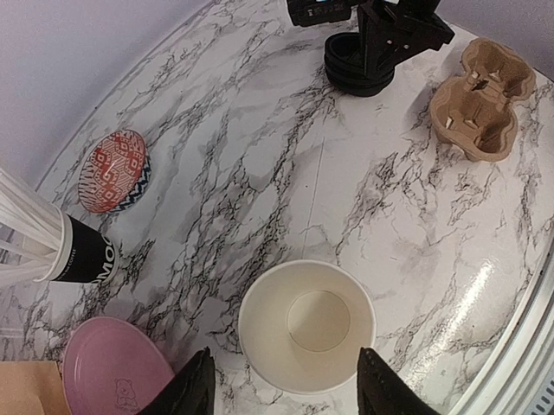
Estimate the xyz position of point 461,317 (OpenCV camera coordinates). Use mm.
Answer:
(179, 104, 242)

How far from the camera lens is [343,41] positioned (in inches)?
12.80

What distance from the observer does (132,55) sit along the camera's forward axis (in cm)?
48.0

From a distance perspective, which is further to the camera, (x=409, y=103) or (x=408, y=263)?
(x=409, y=103)

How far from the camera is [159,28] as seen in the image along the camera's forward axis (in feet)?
1.595

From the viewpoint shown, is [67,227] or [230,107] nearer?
[67,227]

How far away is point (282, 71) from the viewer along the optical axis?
0.385 m

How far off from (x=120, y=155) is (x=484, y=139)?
479 mm

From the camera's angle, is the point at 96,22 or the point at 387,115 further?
the point at 96,22

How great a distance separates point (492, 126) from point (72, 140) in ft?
2.226

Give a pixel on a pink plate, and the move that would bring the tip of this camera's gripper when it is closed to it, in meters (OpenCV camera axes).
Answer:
(117, 373), offset (-0.206, 0.146, 0.193)

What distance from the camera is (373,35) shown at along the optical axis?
230 mm

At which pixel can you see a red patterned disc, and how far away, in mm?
(112, 170), 368 mm

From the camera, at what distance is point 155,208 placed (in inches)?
13.87

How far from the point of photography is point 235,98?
383 mm

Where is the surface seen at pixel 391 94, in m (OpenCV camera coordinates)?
(0.140, -0.153, 0.337)

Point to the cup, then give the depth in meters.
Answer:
[306, 326], 0.272 meters

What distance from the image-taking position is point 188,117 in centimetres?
39.2

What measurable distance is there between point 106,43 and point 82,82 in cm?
8.8

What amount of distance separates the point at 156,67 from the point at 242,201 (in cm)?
34.1
